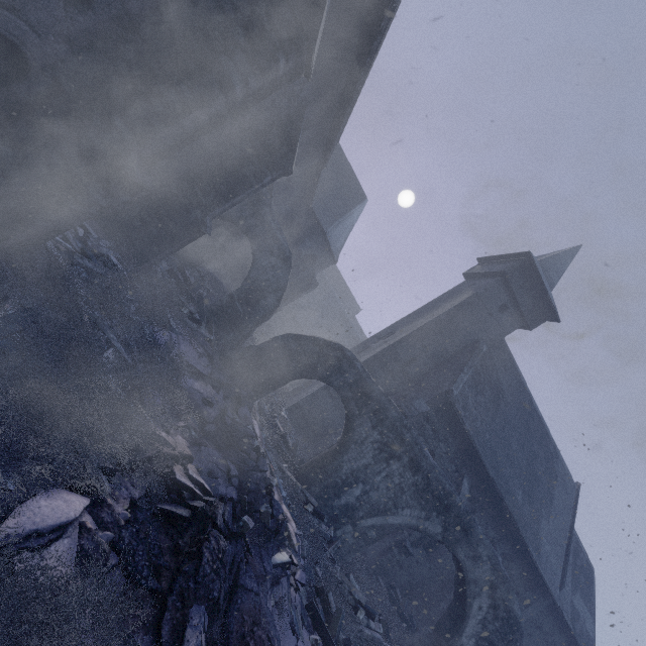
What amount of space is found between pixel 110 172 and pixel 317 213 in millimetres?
18251

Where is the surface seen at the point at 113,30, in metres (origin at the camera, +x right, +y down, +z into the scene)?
(-2.55, -3.56, 3.93)

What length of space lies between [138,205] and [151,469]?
21.6 ft

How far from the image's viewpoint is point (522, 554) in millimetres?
16484

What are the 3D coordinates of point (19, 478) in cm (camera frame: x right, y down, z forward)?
(-255, 131, 271)

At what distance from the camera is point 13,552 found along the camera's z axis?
7.77ft

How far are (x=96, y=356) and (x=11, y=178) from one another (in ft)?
7.90

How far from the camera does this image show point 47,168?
4000 millimetres

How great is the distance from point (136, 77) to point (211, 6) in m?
1.28

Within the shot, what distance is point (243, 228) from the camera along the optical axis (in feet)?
36.5

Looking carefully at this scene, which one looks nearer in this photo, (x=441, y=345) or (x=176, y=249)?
(x=176, y=249)

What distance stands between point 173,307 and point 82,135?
505 centimetres

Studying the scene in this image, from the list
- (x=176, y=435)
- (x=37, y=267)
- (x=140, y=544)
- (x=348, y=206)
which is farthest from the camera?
(x=348, y=206)

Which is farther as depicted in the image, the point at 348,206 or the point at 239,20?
the point at 348,206

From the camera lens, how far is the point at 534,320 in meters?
17.9

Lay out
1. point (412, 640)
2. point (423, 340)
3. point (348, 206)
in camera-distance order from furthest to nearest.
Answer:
point (348, 206) > point (423, 340) > point (412, 640)

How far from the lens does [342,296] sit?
54875 mm

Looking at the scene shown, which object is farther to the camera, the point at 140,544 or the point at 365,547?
the point at 365,547

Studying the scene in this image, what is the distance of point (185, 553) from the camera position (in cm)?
377

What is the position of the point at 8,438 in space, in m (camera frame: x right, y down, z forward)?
(-2.72, 1.00, 2.80)

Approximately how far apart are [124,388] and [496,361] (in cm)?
1872

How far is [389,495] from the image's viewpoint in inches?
424

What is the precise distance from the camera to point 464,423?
571 inches
